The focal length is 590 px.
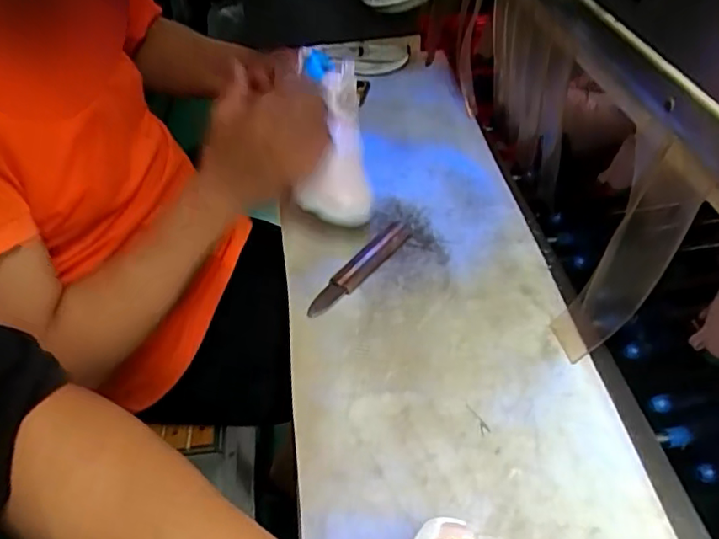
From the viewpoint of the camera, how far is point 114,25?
0.488m

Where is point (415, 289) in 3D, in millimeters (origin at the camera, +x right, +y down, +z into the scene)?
(60, 21, 631)

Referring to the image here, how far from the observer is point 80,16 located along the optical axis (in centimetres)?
49.2

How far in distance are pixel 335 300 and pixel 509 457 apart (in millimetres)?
236

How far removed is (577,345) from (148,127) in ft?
1.741

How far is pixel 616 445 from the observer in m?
0.482

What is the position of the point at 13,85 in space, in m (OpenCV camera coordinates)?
(-0.319, -0.169, 0.541)

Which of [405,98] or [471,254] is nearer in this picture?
[471,254]

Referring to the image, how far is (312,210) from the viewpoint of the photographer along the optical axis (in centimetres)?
65.2

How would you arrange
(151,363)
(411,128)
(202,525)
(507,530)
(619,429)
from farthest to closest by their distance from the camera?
(411,128) > (151,363) > (619,429) > (507,530) > (202,525)

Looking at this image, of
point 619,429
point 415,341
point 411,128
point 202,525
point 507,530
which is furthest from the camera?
point 411,128

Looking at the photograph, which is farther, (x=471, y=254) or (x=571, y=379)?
(x=471, y=254)

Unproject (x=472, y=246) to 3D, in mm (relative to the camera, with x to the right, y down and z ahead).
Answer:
(129, -26, 671)

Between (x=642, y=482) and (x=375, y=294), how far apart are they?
0.978 ft

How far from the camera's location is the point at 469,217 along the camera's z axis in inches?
27.76

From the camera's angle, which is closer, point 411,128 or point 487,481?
point 487,481

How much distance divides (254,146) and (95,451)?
357mm

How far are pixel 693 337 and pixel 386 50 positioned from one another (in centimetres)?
71.6

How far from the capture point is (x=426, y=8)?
0.877 m

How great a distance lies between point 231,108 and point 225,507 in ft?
1.287

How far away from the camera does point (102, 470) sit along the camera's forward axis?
1.102ft

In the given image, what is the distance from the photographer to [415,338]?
0.578 m

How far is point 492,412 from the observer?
0.507 meters
